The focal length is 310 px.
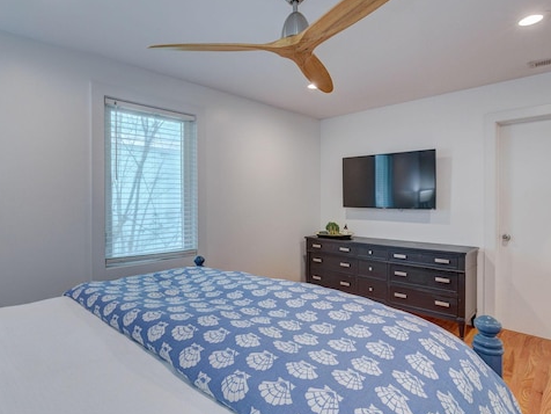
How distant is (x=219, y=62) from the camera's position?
2.54 m

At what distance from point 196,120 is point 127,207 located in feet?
3.50

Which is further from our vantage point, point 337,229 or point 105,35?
point 337,229

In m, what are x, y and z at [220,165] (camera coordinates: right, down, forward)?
(-0.58, -0.44, 3.25)

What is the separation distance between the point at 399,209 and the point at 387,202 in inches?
6.5

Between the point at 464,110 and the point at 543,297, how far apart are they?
6.52 ft

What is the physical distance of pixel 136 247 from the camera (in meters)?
2.71

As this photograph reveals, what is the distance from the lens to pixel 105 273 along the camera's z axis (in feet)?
8.30

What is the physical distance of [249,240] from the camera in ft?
11.6

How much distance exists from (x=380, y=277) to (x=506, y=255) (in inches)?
49.7

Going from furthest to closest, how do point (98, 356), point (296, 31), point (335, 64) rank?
point (335, 64) → point (296, 31) → point (98, 356)

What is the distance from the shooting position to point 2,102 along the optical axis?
2078mm

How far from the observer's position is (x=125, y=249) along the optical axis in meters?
2.66

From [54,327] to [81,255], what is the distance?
1.18m

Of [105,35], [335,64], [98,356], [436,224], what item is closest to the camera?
[98,356]

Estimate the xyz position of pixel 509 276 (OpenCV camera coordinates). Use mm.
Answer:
(2371, 701, 3133)

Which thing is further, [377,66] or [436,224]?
[436,224]

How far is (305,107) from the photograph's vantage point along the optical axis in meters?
3.84

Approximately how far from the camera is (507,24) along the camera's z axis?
2.03 m

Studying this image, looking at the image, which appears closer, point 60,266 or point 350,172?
point 60,266

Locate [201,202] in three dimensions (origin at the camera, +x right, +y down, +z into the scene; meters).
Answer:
(-0.74, -0.05, 3.08)

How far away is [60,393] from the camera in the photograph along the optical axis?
902 millimetres

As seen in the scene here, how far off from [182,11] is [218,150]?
150cm
